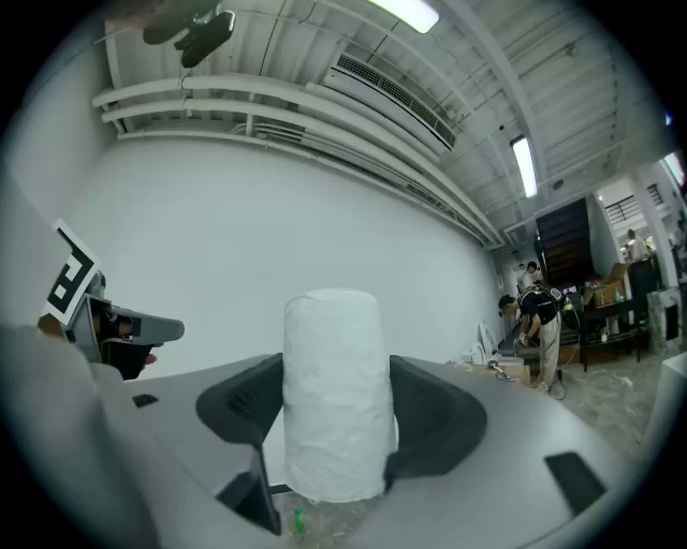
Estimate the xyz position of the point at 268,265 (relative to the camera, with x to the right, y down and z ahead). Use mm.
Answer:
(-427, -59, 887)

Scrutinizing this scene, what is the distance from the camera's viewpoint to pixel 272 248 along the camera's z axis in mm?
919

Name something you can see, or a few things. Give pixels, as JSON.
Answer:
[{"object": "roll", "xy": [334, 395]}]

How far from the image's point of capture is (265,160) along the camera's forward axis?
40.45 inches

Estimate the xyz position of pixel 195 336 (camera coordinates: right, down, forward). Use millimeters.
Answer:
(-734, 303, 616)

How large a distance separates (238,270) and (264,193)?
56.1 cm

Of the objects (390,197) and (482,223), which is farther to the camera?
(482,223)

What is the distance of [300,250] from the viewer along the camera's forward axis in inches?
39.45

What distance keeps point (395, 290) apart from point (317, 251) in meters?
0.715

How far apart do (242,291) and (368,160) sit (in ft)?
4.869

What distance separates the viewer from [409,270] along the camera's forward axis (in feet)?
4.774

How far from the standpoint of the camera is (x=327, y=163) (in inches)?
47.32

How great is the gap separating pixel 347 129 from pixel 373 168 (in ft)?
1.613

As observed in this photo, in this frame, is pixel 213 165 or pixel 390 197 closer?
pixel 213 165

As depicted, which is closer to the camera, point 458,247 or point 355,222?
point 355,222

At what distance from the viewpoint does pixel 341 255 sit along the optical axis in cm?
114.1

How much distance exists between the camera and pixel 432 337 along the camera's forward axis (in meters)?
1.401

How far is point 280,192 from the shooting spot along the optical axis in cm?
103.0
